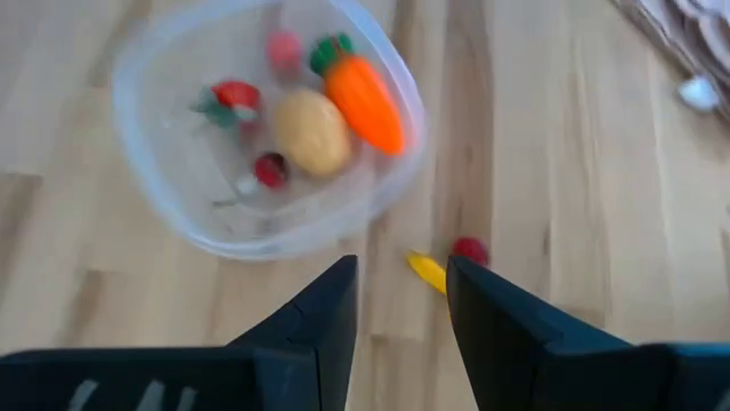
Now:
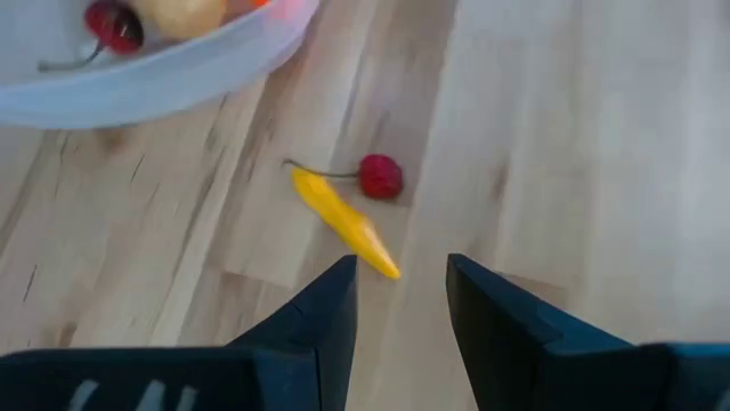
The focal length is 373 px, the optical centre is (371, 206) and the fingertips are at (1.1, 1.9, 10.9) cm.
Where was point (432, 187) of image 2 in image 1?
[501, 253]
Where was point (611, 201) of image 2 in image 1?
[622, 245]
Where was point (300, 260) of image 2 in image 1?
[423, 319]
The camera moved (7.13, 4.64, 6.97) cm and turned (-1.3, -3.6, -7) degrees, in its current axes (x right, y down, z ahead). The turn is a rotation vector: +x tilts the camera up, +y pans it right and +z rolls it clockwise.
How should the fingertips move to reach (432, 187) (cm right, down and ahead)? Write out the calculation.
Match in image 1: (501, 253)
Lens distortion: small
Corrected for the turn = (501, 253) rotated by (1.3, 3.6, 7) degrees = (521, 263)
Disparity in x = 521 - 432 = 89 px
Pixels from centre = 521 - 371 = 150 px
Depth = (focal length × move right - pixels from centre × move ahead) / disparity = (373 × 7.13 - 150 × 6.97) / 89 = (2659.49 - 1045.5) / 89 = 1613.99 / 89 = 18.1 cm
Right of the camera = (x - centre x) × depth / focal length = (432 - 371) × 18.1 / 373 = 3.0 cm
Down from the camera = (y - centre y) × depth / focal length = (187 - 206) × 18.1 / 373 = -0.9 cm
Offset = (right, down, depth) - fingertips = (3.0, -0.9, 18.1) - (1.1, 1.9, 10.9) = (1.9, -2.8, 7.2) cm
Between the fingers? no
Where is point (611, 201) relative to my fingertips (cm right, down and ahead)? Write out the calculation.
Match in image 1: (622, 245)
Lens distortion: small
Corrected for the turn = (622, 245) rotated by (1.3, 3.6, 7) degrees = (650, 271)
Disparity in y = 271 - 201 = 70 px
Pixels from centre = 271 - 206 = 65 px
Depth = (focal length × move down - pixels from centre × move ahead) / disparity = (373 × 4.64 - 65 × 6.97) / 70 = (1730.72 - 453.05) / 70 = 1277.67 / 70 = 18.3 cm
Right of the camera = (x - centre x) × depth / focal length = (611 - 371) × 18.3 / 373 = 11.8 cm
Down from the camera = (y - centre y) × depth / focal length = (201 - 206) × 18.3 / 373 = -0.2 cm
Offset = (right, down, depth) - fingertips = (11.8, -0.2, 18.3) - (1.1, 1.9, 10.9) = (10.7, -2.1, 7.4) cm
Between the fingers? no
